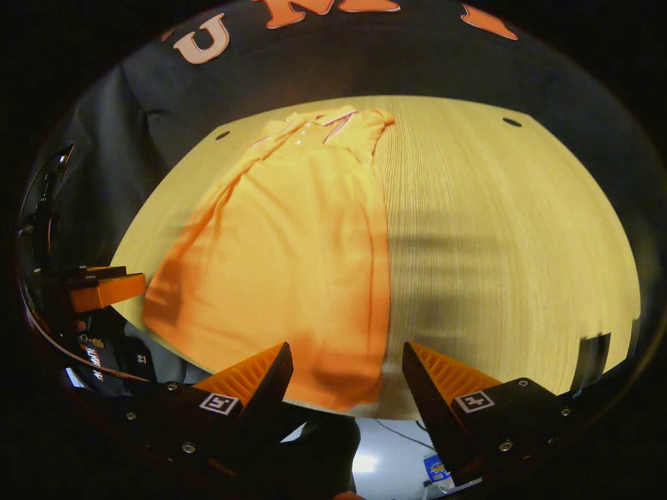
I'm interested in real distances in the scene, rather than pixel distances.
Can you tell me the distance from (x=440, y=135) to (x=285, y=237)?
1.097 ft

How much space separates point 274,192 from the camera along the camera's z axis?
275 mm

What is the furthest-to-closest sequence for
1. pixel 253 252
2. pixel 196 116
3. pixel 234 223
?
1. pixel 196 116
2. pixel 234 223
3. pixel 253 252

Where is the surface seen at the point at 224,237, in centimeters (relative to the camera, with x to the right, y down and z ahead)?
(-13.6, -1.9, 25.3)

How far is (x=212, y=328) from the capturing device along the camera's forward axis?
0.190 m

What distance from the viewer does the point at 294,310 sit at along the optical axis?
0.185 metres

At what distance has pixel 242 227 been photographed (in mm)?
254

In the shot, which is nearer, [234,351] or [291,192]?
[234,351]

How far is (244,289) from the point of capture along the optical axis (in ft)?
0.683

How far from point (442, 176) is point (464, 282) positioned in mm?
164

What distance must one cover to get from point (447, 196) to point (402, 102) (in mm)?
428

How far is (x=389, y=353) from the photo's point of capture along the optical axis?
15.4cm

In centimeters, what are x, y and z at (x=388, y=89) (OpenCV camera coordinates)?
(15.1, -52.8, 46.7)

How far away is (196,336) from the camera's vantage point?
18.8 cm

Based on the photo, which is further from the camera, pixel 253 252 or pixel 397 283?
pixel 253 252

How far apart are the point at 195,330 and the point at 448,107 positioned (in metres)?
0.705

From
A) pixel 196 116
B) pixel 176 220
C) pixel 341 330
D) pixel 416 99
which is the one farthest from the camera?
pixel 196 116

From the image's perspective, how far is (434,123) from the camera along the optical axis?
1.132 ft

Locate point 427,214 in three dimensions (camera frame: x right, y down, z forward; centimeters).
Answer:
(10.0, -4.3, 22.0)

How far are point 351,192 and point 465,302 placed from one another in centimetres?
17.7

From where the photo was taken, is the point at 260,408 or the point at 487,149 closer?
the point at 260,408

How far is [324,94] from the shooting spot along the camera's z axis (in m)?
0.516

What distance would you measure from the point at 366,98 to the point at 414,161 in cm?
41.9
